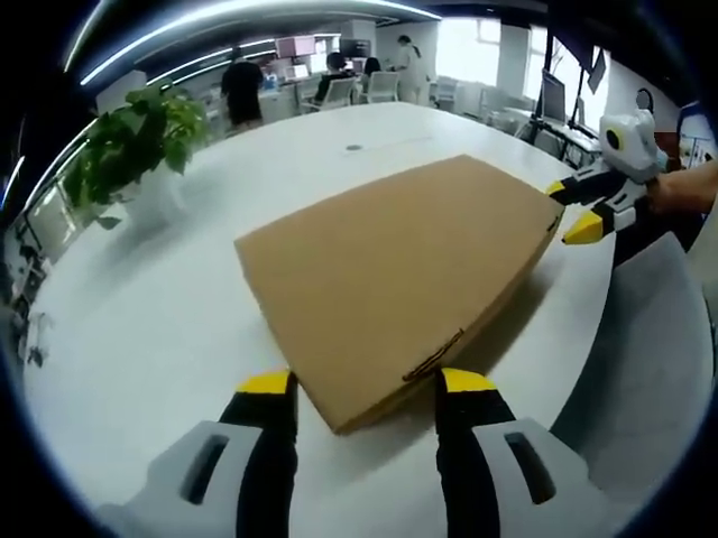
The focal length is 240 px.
Guess how far the spot at pixel column 511, row 351 is from the lens.
1. 19 centimetres 2. 14 centimetres 3. 27 centimetres
=> 1. 19 centimetres
For this image, is the spot at pixel column 327, row 448 less than 30 centimetres away from the camera?
1. Yes 2. No
=> 1. Yes
Tell me the distance from the viewpoint to the spot at pixel column 217, row 436.
1. 5 centimetres 2. 3 centimetres
=> 1. 5 centimetres
